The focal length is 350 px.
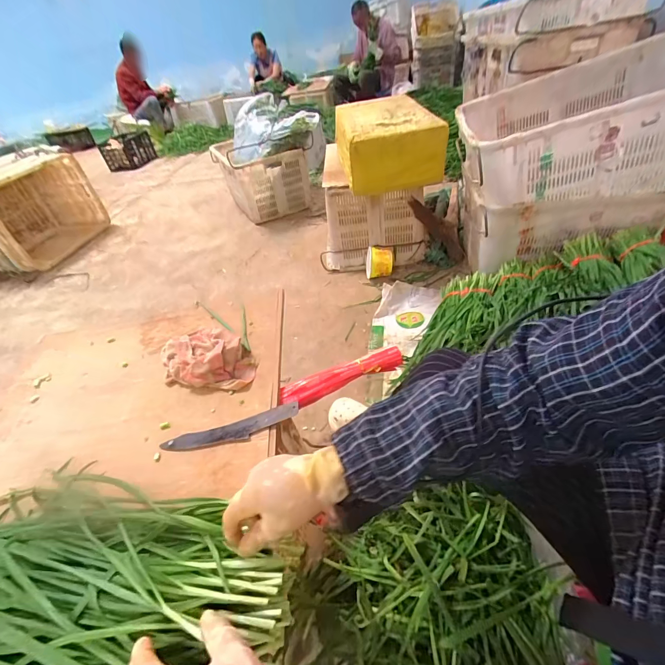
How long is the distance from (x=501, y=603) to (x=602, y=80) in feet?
5.155

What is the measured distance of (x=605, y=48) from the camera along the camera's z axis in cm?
123.2

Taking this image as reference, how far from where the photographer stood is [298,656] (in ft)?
1.532

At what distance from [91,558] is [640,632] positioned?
1.799 feet

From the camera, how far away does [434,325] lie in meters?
1.141

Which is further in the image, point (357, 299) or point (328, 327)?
point (357, 299)

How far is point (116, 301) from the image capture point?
1.591m

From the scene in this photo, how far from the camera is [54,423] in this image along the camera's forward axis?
2.026ft

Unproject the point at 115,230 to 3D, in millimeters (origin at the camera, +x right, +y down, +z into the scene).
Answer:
(-1358, -638, 2177)

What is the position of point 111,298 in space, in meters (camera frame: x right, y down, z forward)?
(-1.019, -0.156, 1.600)

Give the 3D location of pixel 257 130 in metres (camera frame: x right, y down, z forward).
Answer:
(-0.414, -1.108, 1.905)

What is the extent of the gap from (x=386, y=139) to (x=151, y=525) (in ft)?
3.907

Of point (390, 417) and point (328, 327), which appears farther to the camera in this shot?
point (328, 327)

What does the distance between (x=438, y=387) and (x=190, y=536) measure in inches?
13.26

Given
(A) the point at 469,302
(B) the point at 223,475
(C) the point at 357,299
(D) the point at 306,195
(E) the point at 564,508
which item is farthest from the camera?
(D) the point at 306,195

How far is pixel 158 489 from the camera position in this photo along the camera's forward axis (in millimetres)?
482

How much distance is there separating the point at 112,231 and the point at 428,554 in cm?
245.3

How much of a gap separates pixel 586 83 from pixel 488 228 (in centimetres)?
62.7

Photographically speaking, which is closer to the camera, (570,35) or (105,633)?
(105,633)

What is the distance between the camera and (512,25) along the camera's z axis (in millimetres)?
1283

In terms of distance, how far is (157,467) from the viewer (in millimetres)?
514

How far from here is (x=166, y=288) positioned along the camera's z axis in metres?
1.648

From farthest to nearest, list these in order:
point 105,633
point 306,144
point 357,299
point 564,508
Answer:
point 306,144
point 357,299
point 564,508
point 105,633
